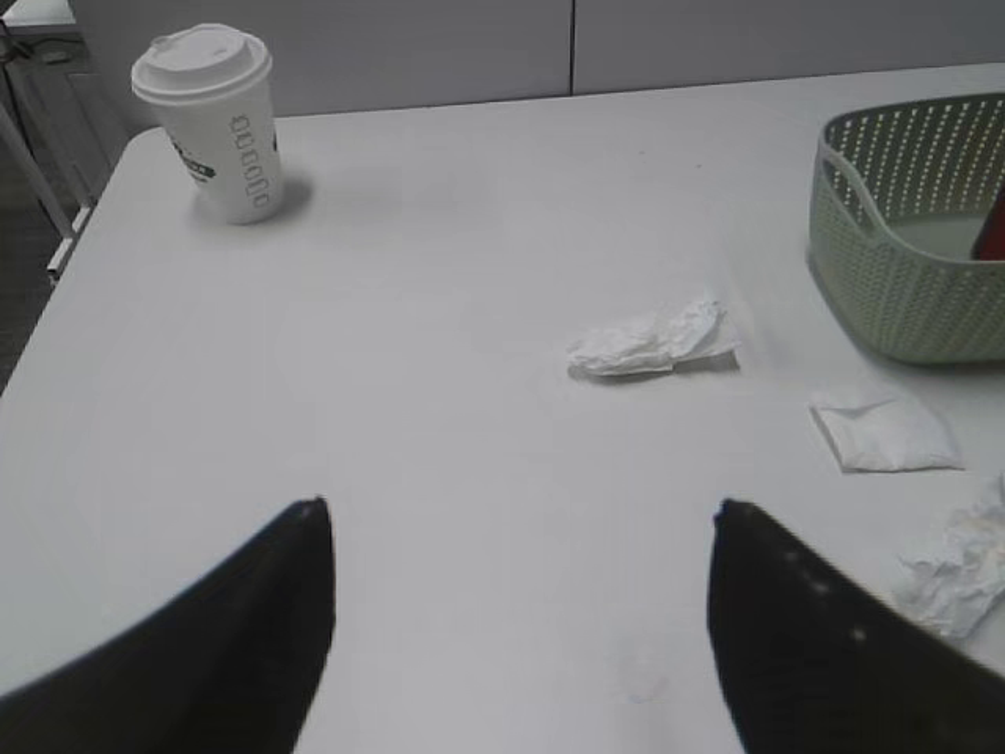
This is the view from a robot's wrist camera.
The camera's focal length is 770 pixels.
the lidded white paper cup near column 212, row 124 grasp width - 2.9 inches.
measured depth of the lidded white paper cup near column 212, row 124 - 20.1 inches.
